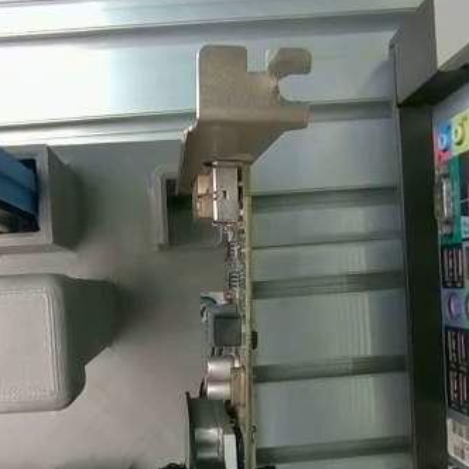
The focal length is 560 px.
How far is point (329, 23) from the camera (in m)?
0.25
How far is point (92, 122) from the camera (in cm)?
25.6
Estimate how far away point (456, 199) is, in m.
0.23
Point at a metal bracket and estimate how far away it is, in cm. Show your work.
Location: (243, 110)
Opposite edges: (196, 119), (306, 123)
Span in the image = √((306 − 196)² + (123 − 119)²) = 110 px
Actual span ≈ 2.4 cm
Depth = focal length × actual span / span in the image = 560 × 2.4 / 110 = 12.2 cm
